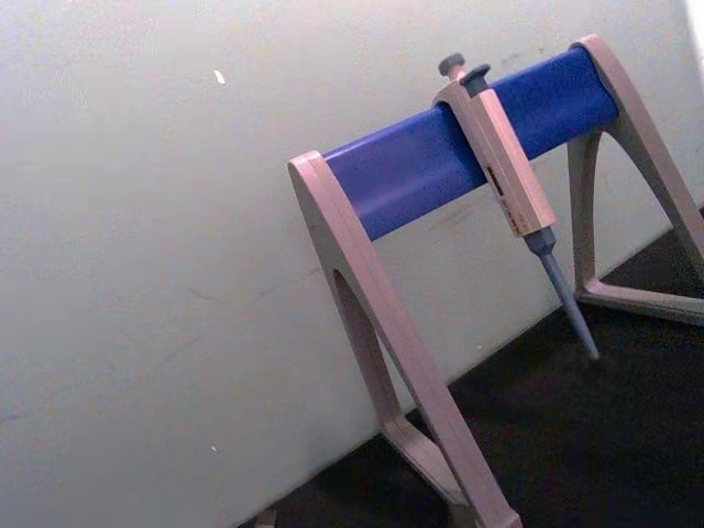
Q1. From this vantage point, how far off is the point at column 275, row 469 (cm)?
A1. 54.9

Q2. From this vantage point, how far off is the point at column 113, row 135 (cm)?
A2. 48.1

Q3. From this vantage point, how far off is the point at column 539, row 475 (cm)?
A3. 37.8

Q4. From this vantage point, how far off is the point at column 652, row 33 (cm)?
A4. 71.9

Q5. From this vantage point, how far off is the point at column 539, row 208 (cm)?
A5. 31.9

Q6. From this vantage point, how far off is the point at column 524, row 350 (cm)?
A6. 57.2

